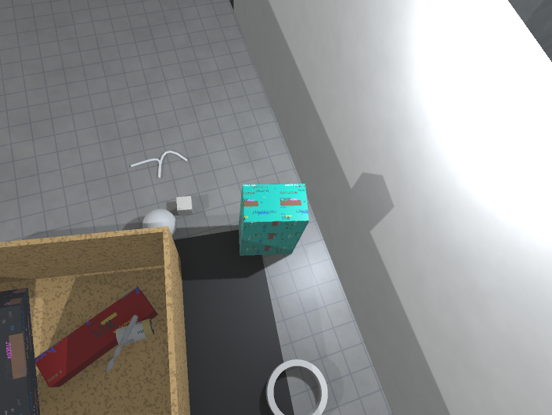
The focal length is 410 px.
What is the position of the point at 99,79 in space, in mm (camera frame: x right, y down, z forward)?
(-365, -263, 838)

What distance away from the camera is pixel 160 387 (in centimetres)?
62.7

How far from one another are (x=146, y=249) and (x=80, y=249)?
9.0 cm

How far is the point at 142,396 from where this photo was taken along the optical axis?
61.9 cm

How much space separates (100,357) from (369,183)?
0.58 meters

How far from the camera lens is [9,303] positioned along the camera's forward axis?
0.47m

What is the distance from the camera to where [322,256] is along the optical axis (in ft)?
2.44

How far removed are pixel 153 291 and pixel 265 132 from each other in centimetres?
37.9

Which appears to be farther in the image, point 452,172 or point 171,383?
point 452,172

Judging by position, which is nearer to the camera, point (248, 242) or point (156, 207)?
point (248, 242)

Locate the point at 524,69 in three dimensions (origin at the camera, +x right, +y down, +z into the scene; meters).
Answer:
(0.260, -0.144, 0.430)

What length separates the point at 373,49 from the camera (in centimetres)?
68.8

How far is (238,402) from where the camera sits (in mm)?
634

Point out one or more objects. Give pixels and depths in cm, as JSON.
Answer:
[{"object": "box", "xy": [272, 218], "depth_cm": 57.9}, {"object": "battery", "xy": [136, 332], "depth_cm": 59.2}]

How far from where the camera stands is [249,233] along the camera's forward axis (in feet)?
2.03

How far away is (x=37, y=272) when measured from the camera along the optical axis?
63.7 centimetres

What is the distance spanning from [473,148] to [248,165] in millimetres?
411

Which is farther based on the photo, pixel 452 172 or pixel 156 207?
pixel 156 207
